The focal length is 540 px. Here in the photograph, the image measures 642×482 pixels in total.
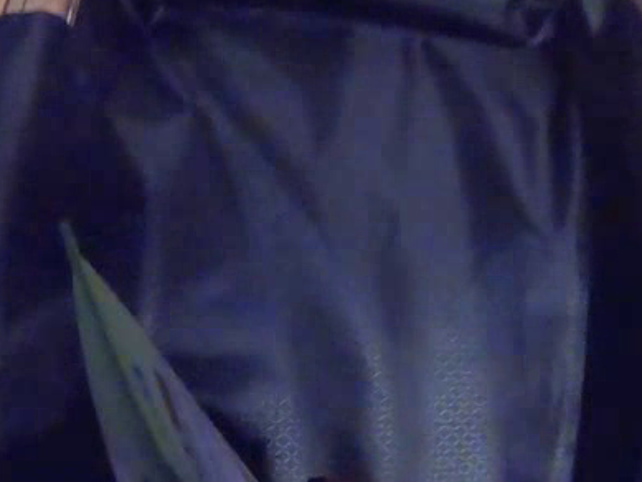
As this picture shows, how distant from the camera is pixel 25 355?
4.76 inches

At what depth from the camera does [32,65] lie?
5.77 inches

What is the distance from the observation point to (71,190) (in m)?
0.155

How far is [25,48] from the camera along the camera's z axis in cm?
14.7

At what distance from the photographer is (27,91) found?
0.469 ft

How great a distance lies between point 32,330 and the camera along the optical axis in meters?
0.128

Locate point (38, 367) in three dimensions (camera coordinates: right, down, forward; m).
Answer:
(-0.074, 0.039, 0.122)

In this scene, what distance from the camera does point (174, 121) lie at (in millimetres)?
198

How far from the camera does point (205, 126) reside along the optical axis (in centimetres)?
20.0

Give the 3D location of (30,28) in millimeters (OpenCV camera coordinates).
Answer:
(-98, -85, 149)

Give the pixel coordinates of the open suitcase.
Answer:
(350, 187)
